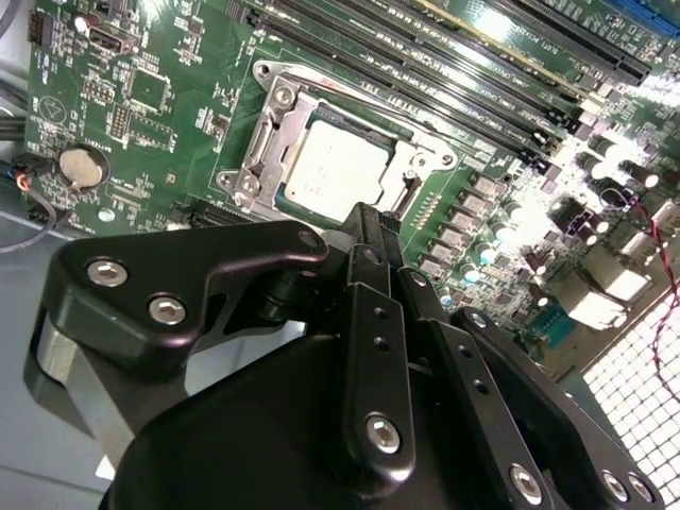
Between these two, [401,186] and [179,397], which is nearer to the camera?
[179,397]

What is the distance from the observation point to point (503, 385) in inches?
4.07

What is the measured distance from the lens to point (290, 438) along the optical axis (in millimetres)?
64

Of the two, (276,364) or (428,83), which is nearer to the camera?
(276,364)

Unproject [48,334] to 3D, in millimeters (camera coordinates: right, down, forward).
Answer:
(-49, 14, 70)

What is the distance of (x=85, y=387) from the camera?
6.8cm

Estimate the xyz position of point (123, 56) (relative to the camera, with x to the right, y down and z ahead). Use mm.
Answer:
(-94, -86, 183)

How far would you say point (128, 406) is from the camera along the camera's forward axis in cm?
6.3

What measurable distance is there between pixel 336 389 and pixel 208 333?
3.5 centimetres

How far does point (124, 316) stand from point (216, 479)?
29 mm

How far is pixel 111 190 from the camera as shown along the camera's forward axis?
21.6 cm

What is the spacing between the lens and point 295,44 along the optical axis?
0.581 feet

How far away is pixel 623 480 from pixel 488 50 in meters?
0.161

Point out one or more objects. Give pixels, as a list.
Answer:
- thin dark wire (655, 236)

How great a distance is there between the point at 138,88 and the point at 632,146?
232 mm

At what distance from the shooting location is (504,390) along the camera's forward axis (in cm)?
10.3

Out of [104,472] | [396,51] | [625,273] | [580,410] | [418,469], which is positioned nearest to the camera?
[418,469]

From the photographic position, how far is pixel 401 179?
20.0 centimetres
